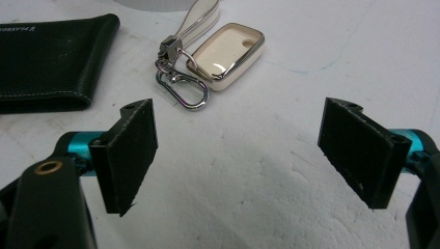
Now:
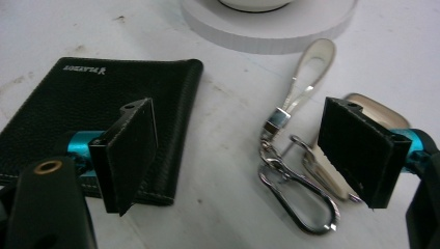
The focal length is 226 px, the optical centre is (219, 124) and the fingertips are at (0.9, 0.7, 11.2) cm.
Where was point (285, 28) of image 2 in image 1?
out of view
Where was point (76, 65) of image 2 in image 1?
[8, 27]
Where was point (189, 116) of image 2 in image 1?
[105, 51]
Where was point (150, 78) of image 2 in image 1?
[73, 28]
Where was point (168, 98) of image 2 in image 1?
[87, 38]
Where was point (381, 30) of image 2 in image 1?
out of view
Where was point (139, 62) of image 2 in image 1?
[64, 21]
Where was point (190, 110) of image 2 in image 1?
[108, 49]
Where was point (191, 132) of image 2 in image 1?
[109, 64]
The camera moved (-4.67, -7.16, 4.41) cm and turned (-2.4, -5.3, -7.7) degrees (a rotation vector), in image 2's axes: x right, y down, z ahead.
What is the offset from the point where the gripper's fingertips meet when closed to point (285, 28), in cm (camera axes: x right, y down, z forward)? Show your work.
Same point in image 1: out of view, so can't triangulate
Depth ≈ 17.7 cm
Right of the camera = (x − centre x) × depth / focal length = (285 − 219) × 17.7 / 226 = 5.2 cm
Down from the camera = (y − centre y) × depth / focal length = (28 − 124) × 17.7 / 226 = -7.5 cm
From the fingertips = (right, down, depth) − fingertips = (5.2, -7.5, 17.7) − (0.9, 0.7, 11.2) = (4.3, -8.2, 6.5) cm
If I closed now, would that point be between the fingertips? no
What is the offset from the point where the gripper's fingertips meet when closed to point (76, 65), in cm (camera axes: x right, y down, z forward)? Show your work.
Same point in image 1: (8, 27)
Lens distortion: small
Without the rotation = (8, 27) rotated by (2.4, 5.3, 7.7) degrees = (55, -1)
Shift in y = -1 − 65 = -66 px
Pixels from centre = -1 − 124 = -125 px
Depth = (focal length × move down − pixels from centre × move ahead) / shift = (226 × (-7.16) − (-125) × 4.41) / (-66) = (-1618.16 − (-551.25)) / (-66) = -1066.91 / (-66) = 16.2 cm
Right of the camera ≈ -10.4 cm
Down from the camera ≈ -4.2 cm
From the fingertips = (right, down, depth) − fingertips = (-10.4, -4.2, 16.2) − (0.9, 0.7, 11.2) = (-11.3, -4.9, 5.0) cm
If I closed now, would that point be between the fingertips? no
